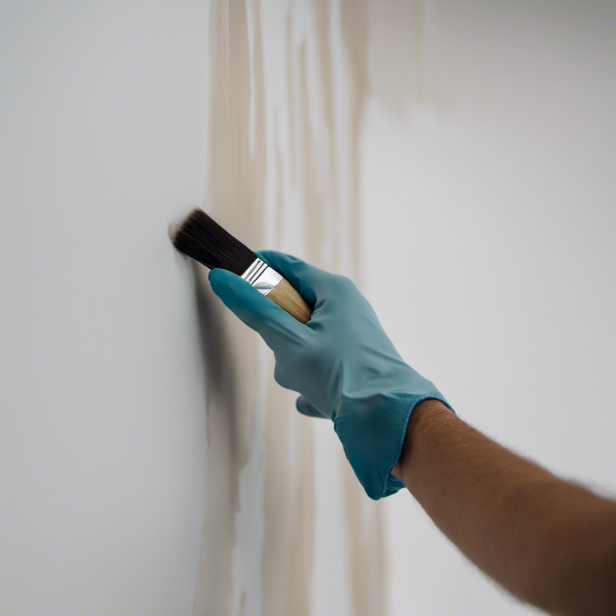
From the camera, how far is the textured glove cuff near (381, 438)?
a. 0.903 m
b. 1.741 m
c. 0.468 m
c
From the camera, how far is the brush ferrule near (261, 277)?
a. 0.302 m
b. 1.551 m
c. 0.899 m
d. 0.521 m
d
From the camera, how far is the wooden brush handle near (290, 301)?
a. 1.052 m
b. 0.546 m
b
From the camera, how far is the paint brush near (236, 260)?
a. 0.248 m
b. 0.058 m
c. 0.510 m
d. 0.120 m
c
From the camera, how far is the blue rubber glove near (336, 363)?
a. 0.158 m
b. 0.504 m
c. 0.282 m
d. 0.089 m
b
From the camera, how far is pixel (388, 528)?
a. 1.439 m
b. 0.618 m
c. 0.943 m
b
